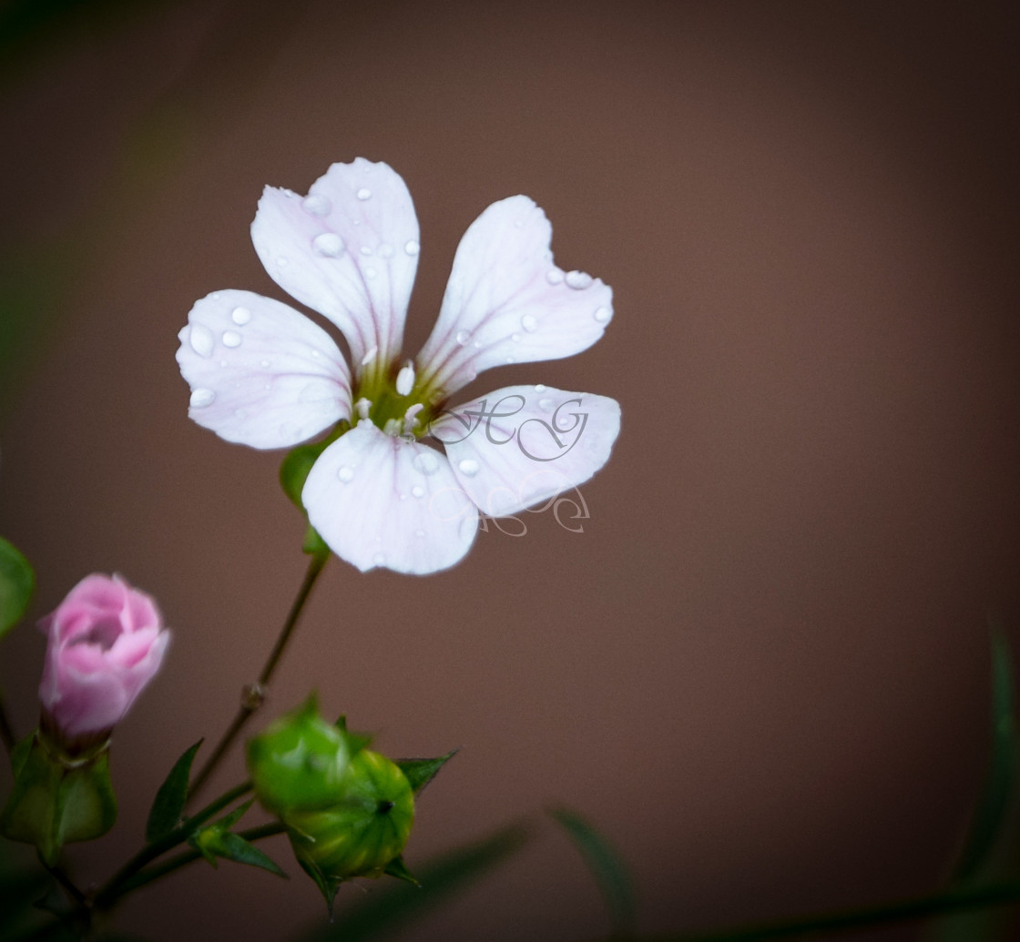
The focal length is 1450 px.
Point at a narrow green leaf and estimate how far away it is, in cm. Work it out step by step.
Location: (997, 766)
Opposite edges: (977, 873), (1004, 634)
Span in pixels = √((1004 − 977)² + (873 − 634)²) = 241 px
Real span ≈ 1.1 cm
Depth = focal length × real span / span in pixels = 1450 × 1.1 / 241 = 6.6 cm
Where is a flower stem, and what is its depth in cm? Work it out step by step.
Location: (263, 679)
Opposite edges: (192, 797), (326, 552)
Span in pixels = √((326 − 192)² + (797 − 552)²) = 279 px
Real span ≈ 1.3 cm
Depth = focal length × real span / span in pixels = 1450 × 1.3 / 279 = 6.8 cm
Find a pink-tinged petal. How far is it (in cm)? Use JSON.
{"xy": [346, 251], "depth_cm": 6.9}
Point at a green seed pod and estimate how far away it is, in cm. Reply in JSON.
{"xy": [355, 825], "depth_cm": 6.1}
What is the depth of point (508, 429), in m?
0.068
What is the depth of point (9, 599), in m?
0.064
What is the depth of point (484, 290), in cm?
7.1
